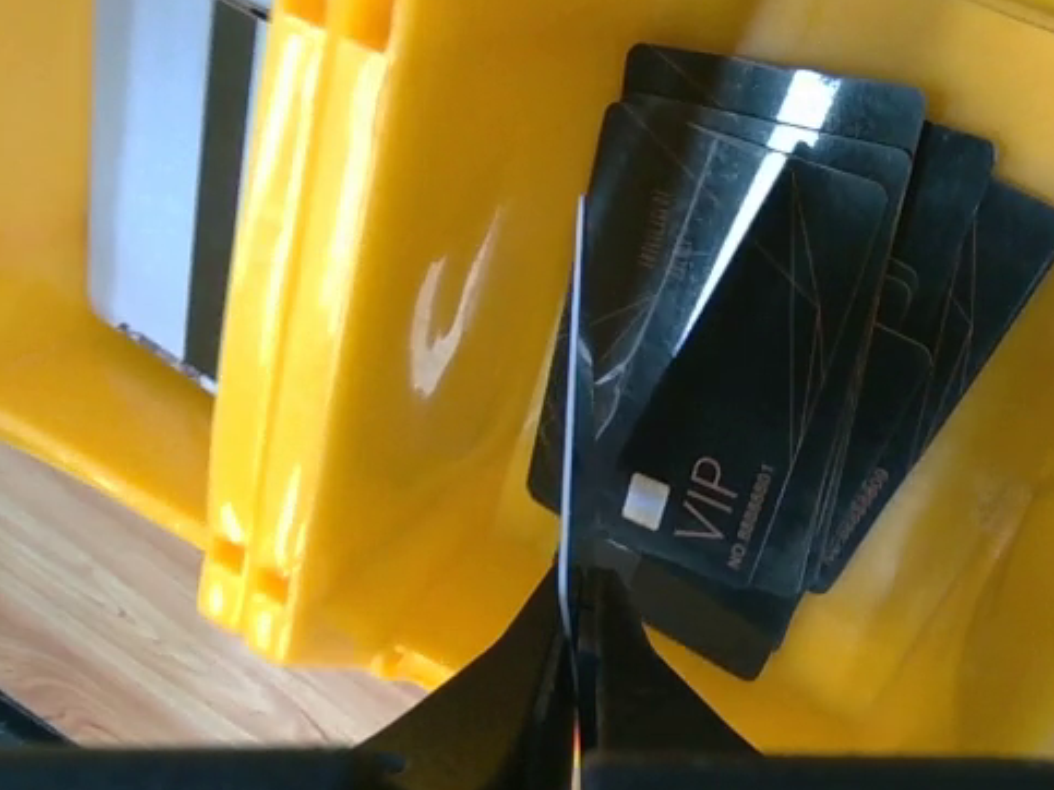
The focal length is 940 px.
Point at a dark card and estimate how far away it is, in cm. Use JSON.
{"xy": [867, 110], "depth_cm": 15.4}
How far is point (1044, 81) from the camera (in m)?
0.150
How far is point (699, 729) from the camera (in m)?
0.085
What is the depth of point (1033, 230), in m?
0.155
